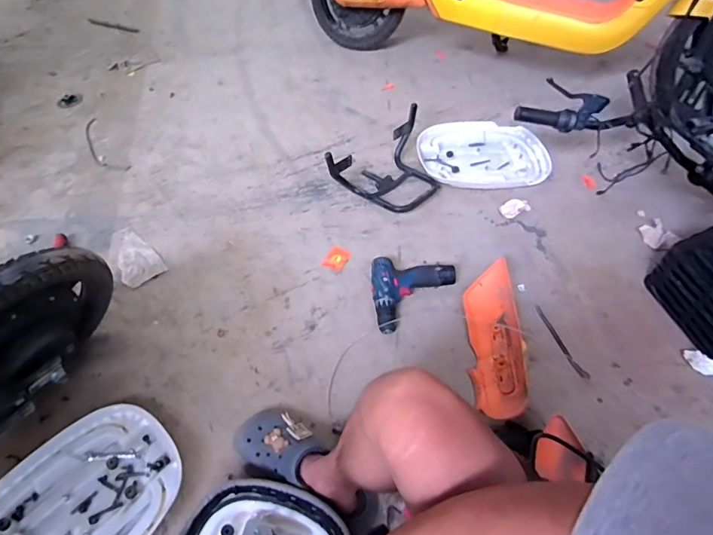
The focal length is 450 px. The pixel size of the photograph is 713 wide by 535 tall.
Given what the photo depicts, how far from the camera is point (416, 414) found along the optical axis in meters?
0.42

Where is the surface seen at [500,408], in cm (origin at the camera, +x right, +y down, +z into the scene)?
(26.0, 25.8, 85.9)

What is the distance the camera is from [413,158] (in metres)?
1.28

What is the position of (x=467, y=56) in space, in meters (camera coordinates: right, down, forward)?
(0.390, -0.757, 1.632)

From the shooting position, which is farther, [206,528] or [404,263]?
[404,263]

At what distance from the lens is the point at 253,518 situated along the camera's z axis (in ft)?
2.22

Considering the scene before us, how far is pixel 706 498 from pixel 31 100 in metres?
1.91

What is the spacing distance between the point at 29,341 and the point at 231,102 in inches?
40.67

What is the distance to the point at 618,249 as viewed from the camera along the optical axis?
3.734ft

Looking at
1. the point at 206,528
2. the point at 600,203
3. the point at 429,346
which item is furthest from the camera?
the point at 600,203

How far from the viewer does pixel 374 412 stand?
437mm

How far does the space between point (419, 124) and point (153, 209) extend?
83.1 cm

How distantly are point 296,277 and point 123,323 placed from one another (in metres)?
0.40

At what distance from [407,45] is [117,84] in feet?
3.56

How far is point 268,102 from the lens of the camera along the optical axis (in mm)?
1454

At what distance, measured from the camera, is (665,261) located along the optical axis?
102.0 cm

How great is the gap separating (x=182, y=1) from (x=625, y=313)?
204.2 centimetres

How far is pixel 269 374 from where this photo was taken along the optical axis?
906 millimetres

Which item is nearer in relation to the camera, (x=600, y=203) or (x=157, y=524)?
(x=157, y=524)

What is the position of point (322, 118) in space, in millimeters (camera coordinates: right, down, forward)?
(-116, -482, 1426)

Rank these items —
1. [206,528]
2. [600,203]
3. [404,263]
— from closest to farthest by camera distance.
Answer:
[206,528], [404,263], [600,203]

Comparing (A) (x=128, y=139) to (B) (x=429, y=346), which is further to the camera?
(A) (x=128, y=139)

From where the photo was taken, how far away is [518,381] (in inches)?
34.82
